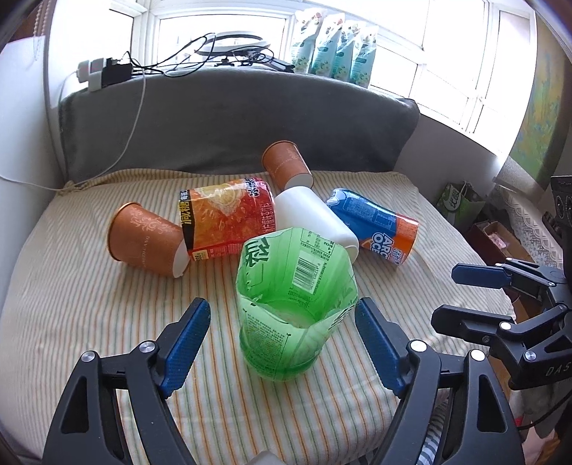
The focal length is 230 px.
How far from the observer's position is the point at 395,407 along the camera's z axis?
0.14 m

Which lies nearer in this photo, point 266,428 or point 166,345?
point 166,345

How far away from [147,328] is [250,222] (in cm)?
14.6

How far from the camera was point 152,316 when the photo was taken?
0.18m

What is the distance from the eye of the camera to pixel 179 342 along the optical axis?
0.07 metres

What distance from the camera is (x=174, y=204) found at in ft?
1.03

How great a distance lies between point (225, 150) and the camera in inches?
16.21

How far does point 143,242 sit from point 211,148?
27.3 cm

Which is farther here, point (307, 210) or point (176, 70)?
point (176, 70)

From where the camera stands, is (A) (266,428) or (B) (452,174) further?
(B) (452,174)

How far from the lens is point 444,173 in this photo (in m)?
0.62

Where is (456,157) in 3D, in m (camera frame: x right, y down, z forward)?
(0.576, -0.260, 0.577)

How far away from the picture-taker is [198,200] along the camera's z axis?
207mm

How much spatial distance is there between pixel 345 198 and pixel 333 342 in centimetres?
16.8

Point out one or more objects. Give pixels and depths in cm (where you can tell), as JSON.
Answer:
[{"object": "grey backrest", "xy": [231, 117], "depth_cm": 37.6}, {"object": "floor", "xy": [533, 440]}, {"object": "green cup", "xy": [293, 305], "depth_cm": 16.1}, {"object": "striped cushion", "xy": [66, 309]}]

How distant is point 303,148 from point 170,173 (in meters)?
0.28

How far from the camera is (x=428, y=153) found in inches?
21.47

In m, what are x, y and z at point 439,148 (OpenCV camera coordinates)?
(0.467, -0.259, 0.540)
